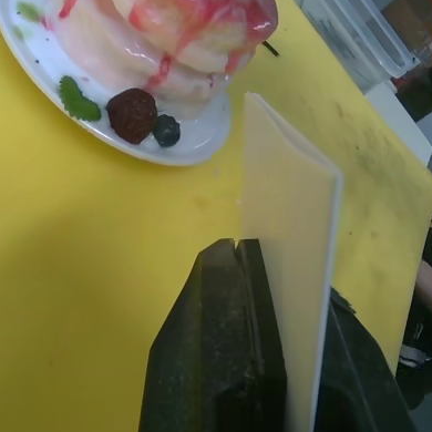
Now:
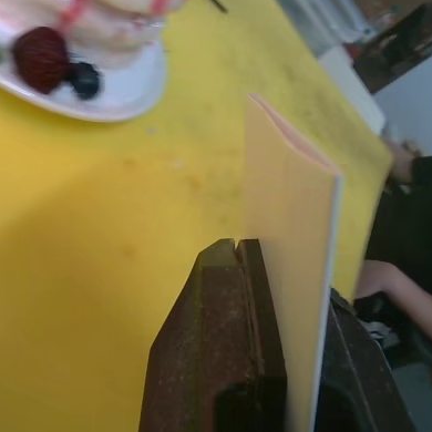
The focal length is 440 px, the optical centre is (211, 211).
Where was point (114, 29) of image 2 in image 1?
[192, 87]
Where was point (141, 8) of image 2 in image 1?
[216, 69]
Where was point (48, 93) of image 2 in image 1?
[137, 143]
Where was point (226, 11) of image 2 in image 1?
[278, 54]
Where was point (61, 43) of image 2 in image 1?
[150, 102]
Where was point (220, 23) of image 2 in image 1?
[274, 67]
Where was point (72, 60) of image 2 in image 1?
[157, 114]
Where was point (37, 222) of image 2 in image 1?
[130, 255]
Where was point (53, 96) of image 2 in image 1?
[140, 145]
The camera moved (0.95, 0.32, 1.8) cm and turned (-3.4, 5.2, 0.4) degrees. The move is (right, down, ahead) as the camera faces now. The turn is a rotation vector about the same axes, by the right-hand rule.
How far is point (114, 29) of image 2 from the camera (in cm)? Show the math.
In image 1: (192, 87)
Lens distortion: small
Without the rotation = (192, 87) rotated by (3.4, -5.2, -0.4) degrees = (150, 57)
Disparity in x = 150 - 114 = 36 px
Pixels from centre = 150 - 211 = -61 px
Depth = (focal length · move right - pixels from centre · move ahead) / disparity = (440 · 0.95 - (-61) · 1.8) / 36 = (418 - (-109.8)) / 36 = 527.8 / 36 = 14.7 cm
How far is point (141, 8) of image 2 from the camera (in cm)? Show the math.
In image 1: (216, 69)
Lens distortion: small
Without the rotation = (216, 69) rotated by (3.4, -5.2, -0.4) degrees = (175, 39)
Disparity in x = 175 - 141 = 34 px
Pixels from centre = 175 - 211 = -36 px
Depth = (focal length · move right - pixels from centre · move ahead) / disparity = (440 · 0.95 - (-36) · 1.8) / 34 = (418 - (-64.8)) / 34 = 482.8 / 34 = 14.2 cm
